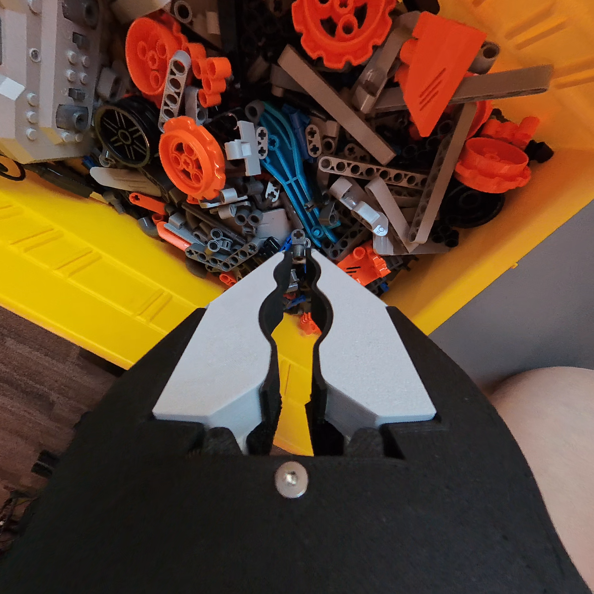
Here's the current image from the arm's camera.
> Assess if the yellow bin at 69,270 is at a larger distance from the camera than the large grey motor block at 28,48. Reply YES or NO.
YES
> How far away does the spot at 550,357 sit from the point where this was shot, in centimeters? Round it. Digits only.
24
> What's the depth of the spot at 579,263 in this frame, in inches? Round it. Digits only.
8
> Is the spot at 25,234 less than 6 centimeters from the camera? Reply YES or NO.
NO
